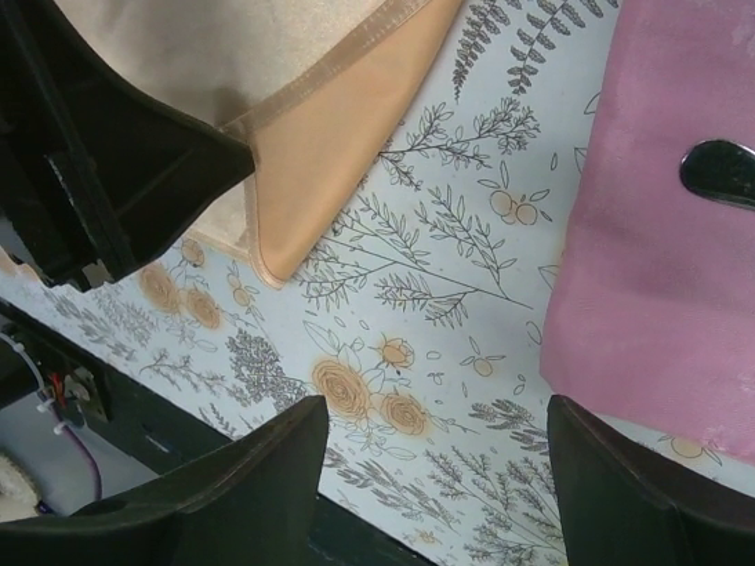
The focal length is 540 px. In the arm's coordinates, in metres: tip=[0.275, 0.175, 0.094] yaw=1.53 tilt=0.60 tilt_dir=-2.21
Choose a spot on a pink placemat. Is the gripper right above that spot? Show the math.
Pink placemat: at (711, 323)
Going straight down, the gripper lands at: (542, 289)
Gap right in the picture ≈ 0.061 m
Gap up in the picture ≈ 0.005 m (as if seen from straight overhead; perspective puts the point's pixel below the landing spot)
Picture right, in the arm's axes = (cos(yaw), sin(yaw)) = (cos(1.53), sin(1.53)) = (0.041, 0.999)
Picture up, in the arm's axes = (-sin(yaw), cos(yaw)) = (-0.999, 0.041)
Move = gap right × picture right + gap up × picture up = 0.061 × (0.041, 0.999) + 0.005 × (-0.999, 0.041) = (-0.002, 0.061) m
New position = tip + move = (0.275, 0.175) + (-0.002, 0.061) = (0.273, 0.236) m
Distance to move = √((-0.002)² + 0.061²) = 0.061 m
Lined up (within 0.02 m)? 0.061 ≥ 0.02, so no
